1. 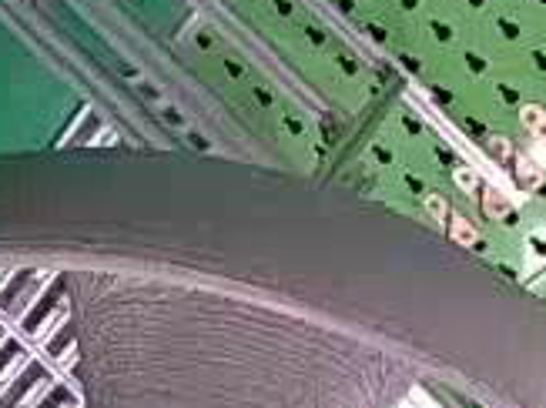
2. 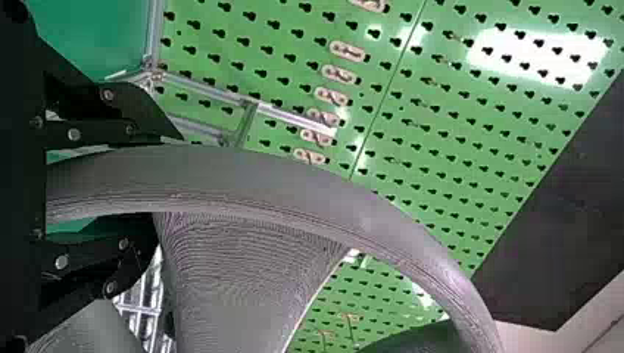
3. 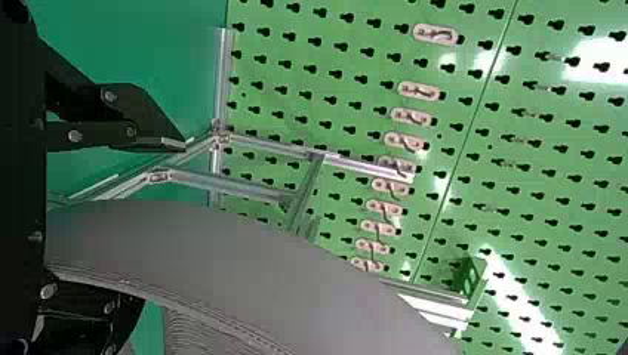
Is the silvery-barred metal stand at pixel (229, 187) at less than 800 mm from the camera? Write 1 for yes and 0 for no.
1

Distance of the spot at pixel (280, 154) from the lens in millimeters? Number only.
665

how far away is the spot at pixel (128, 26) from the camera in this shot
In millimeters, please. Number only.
351

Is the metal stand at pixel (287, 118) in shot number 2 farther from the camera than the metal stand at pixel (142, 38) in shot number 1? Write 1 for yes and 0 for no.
1

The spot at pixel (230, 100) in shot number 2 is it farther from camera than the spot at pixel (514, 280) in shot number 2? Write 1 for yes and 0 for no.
0

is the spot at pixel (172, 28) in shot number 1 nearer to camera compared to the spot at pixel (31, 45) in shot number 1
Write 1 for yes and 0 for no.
0

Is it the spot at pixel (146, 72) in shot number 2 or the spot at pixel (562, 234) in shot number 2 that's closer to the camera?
spot at pixel (146, 72) in shot number 2

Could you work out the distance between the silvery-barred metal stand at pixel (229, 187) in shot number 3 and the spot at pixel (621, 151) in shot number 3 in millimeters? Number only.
700

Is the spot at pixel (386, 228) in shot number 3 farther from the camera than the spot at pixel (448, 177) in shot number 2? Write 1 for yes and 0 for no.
0

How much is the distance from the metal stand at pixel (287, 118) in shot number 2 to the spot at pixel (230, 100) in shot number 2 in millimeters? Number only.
128

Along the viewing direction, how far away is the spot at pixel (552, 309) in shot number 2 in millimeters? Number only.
1211

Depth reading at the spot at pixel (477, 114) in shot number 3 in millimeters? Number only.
594

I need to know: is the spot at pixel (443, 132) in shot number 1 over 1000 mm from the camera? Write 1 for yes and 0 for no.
0

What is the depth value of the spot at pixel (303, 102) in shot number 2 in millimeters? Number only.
707

